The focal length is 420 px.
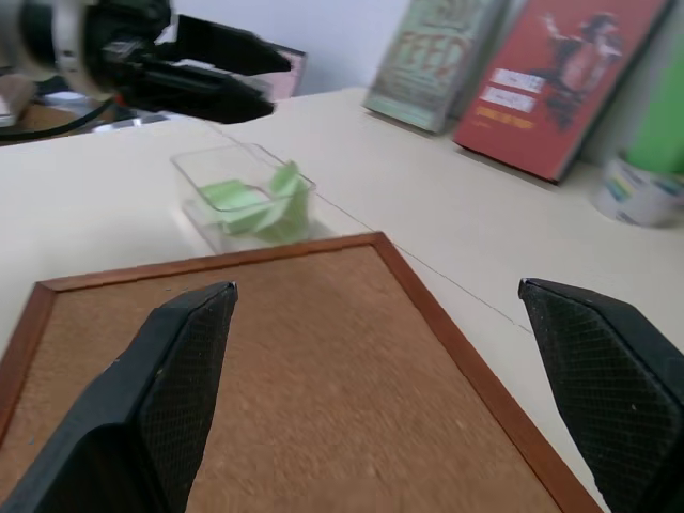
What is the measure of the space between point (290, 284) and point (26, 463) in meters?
0.189

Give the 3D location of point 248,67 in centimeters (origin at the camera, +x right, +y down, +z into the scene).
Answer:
(-5.9, -12.7, 28.1)

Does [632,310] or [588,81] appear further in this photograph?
[588,81]

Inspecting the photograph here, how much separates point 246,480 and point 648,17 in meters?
0.603

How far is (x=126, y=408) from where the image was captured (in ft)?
0.186

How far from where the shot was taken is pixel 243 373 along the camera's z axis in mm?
256

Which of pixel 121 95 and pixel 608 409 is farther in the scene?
pixel 121 95

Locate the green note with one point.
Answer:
(260, 203)

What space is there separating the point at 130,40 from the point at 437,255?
0.949ft

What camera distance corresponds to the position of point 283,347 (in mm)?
275

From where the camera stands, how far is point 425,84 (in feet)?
2.165

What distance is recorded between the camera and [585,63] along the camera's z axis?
50.3 cm

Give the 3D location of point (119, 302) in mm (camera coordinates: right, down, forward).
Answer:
(-159, 34, 306)

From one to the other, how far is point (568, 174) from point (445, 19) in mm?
307

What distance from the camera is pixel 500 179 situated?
0.547 metres

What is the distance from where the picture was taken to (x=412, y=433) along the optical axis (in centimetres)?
22.7

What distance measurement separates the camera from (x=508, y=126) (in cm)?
56.0

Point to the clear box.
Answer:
(197,171)

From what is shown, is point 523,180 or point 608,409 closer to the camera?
point 608,409
